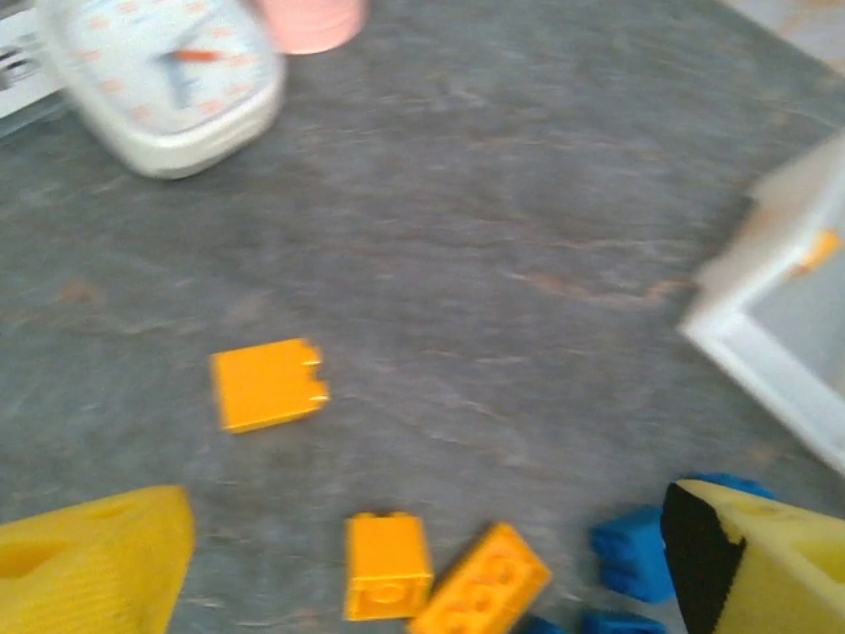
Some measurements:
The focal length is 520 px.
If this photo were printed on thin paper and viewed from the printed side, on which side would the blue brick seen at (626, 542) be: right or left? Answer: right
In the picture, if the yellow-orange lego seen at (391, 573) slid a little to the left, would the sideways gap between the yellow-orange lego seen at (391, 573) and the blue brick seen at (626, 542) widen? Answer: yes
